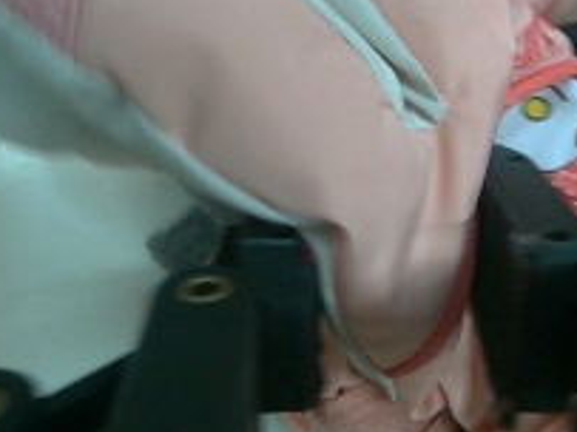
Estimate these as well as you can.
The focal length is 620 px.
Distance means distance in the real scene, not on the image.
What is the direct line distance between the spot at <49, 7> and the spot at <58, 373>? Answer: 4.9 inches
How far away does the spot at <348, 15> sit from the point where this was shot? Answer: 3.1 inches
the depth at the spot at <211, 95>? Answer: 3.1 inches
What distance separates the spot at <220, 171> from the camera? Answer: 3.2 inches
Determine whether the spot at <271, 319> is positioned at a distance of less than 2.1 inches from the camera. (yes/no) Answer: no
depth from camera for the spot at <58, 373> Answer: 6.7 inches
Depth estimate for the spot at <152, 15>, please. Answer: 2.9 inches
